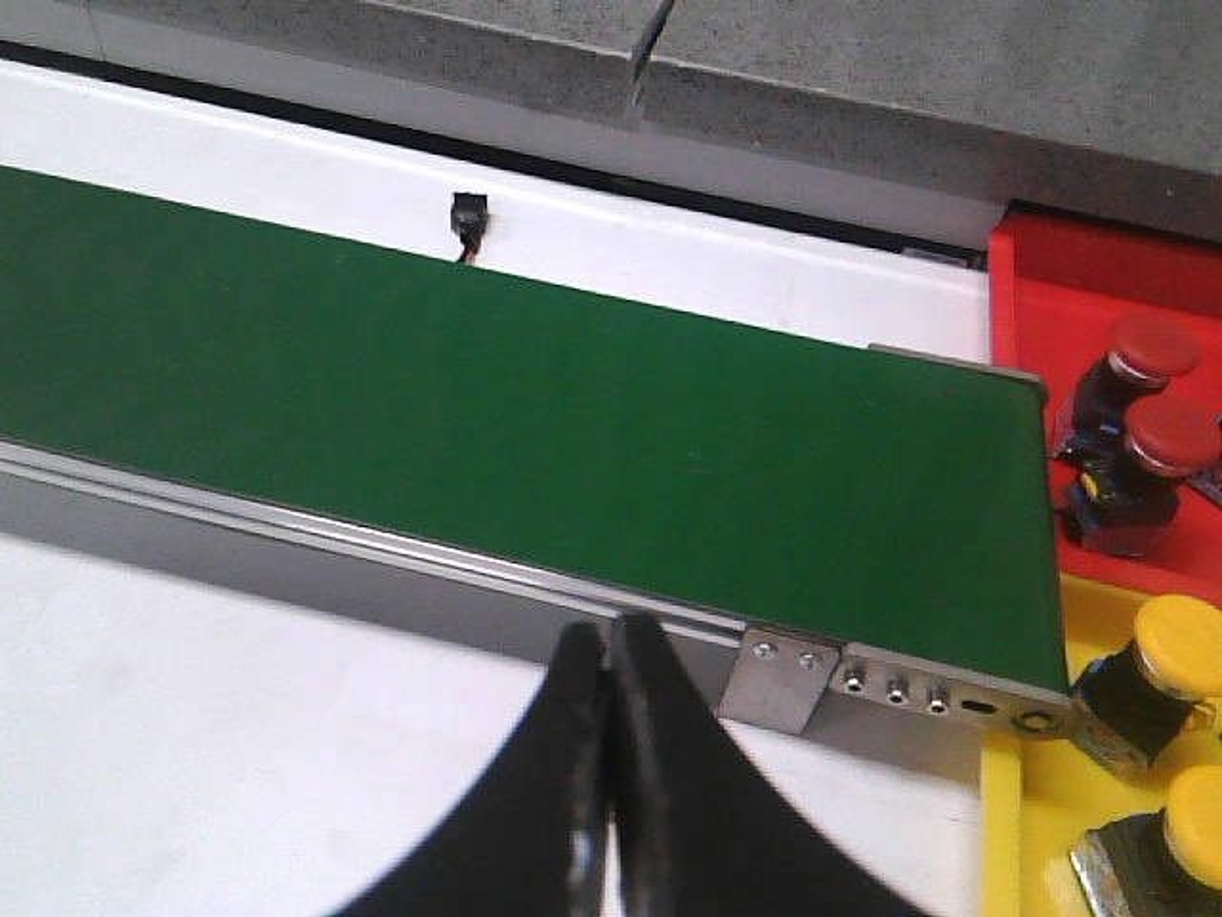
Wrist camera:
Hey, how wide's the red button at pixel (1148,342)?
A. 3.5cm
B. 6.4cm
A.
How far does the red tray lie from the point of view of this shot?
A. 55.0cm
B. 27.9cm
A.
